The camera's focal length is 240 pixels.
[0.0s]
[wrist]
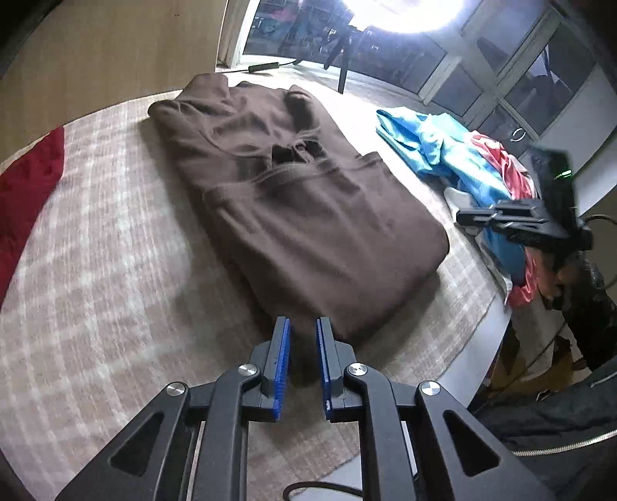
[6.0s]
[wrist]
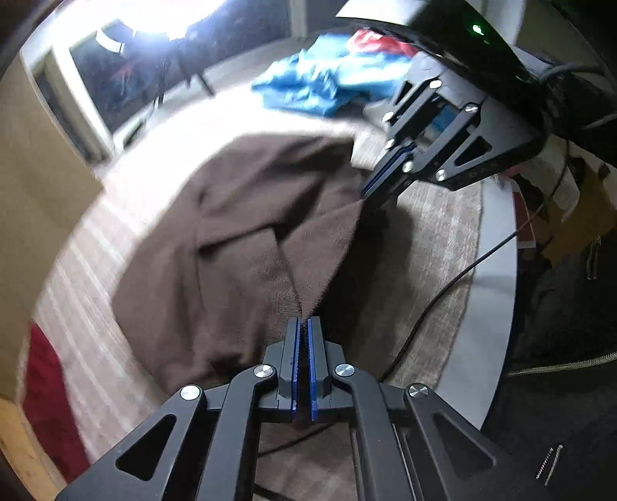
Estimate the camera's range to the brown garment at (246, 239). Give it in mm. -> It's about 169mm away.
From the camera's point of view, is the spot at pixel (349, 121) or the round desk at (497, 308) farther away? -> The more distant is the spot at pixel (349, 121).
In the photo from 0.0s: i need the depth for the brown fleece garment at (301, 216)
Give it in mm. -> It's about 201mm away.
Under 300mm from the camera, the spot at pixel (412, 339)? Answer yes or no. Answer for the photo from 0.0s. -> yes
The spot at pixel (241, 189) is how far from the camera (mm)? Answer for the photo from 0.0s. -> The depth is 195mm.
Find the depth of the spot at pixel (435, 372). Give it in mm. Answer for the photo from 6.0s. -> The spot at pixel (435, 372) sits about 169mm away.
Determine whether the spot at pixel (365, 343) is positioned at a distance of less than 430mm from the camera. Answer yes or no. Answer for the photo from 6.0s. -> yes
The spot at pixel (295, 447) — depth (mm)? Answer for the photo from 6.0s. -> About 142mm.
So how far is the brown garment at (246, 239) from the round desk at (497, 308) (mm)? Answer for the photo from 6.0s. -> Estimated: 251mm.
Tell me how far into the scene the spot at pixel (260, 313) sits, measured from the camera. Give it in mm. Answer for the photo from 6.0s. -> Roughly 146mm.
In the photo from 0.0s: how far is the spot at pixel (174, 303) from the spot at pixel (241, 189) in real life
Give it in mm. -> Looks like 109mm.
